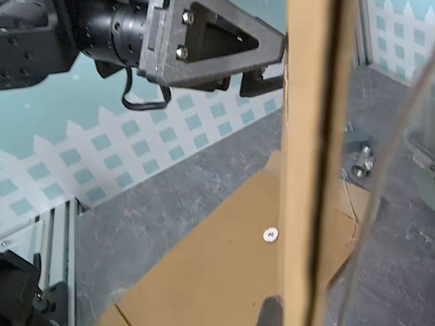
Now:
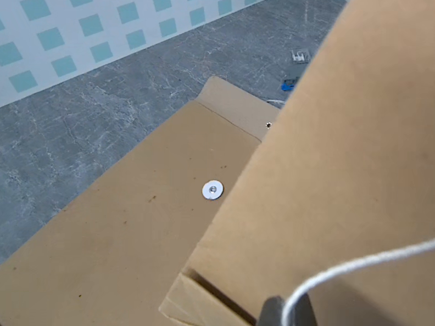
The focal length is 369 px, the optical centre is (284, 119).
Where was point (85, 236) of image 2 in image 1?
[183, 269]
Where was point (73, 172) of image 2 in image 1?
[178, 226]
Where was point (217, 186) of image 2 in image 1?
[274, 232]
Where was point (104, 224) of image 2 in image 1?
[195, 260]
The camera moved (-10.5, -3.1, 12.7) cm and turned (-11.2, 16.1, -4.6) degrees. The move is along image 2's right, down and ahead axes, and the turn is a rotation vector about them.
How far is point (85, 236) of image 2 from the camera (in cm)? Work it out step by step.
In image 1: (183, 269)
Lens distortion: small, but non-square pixels can throw off triangulation
Depth by eye ≈ 38.8 cm
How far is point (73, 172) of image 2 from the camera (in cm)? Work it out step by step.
In image 1: (178, 226)
Lens distortion: small, but non-square pixels can throw off triangulation
Depth by eye ≈ 44.7 cm
